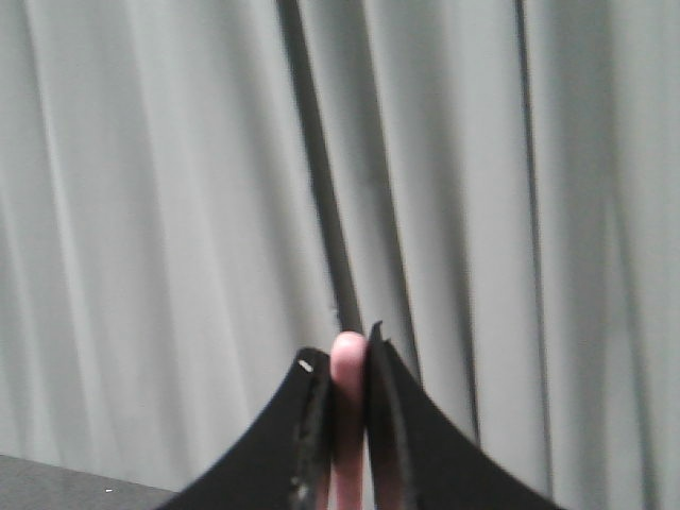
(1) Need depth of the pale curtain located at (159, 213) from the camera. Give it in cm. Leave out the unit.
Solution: 72.5
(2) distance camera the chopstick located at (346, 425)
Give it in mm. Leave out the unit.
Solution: 105
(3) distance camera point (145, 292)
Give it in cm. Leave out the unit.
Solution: 77.1
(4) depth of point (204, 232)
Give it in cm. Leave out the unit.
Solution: 70.3
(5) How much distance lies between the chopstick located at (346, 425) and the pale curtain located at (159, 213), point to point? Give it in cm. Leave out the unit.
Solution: 67.1
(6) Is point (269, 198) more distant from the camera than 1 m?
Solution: nope
